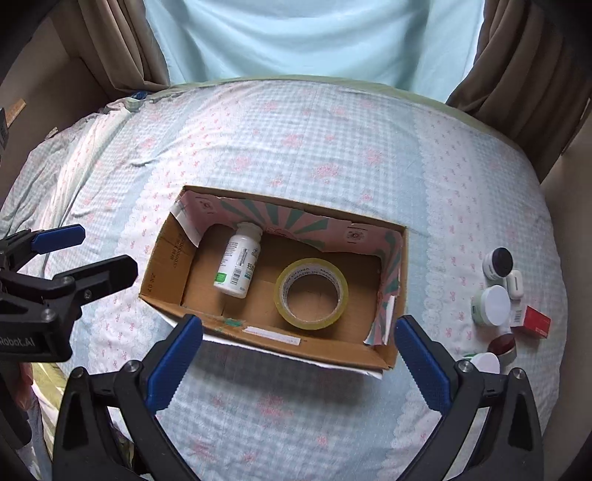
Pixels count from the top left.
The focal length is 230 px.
The yellow tape roll measures 0.086 m across.
When the light blue patterned sheet at (x=245, y=414) and the cardboard box at (x=177, y=284) are compared by camera distance, the farther is the cardboard box.
The distance from the camera to the yellow tape roll is 0.282 m.
